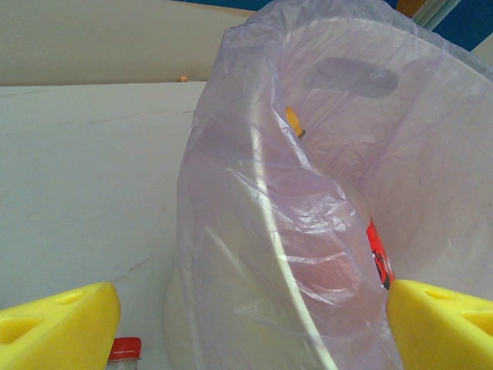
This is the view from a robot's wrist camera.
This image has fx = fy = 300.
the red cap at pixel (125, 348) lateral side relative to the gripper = left
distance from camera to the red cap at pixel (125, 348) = 27.0 centimetres
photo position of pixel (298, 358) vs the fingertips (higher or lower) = lower
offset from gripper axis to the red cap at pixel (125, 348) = 11.1 centimetres to the left, 17.8 centimetres down
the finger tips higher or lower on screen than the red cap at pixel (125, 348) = higher
